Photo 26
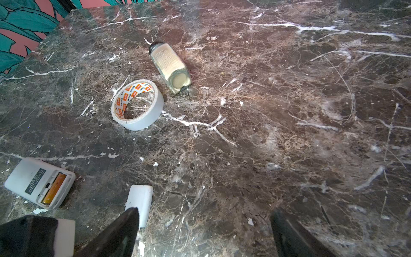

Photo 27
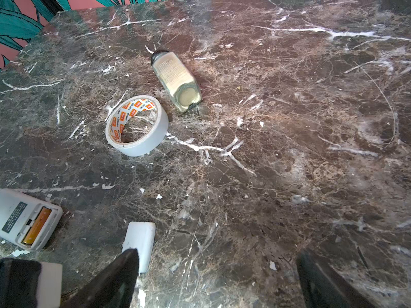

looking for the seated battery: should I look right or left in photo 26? left
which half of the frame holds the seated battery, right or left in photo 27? left
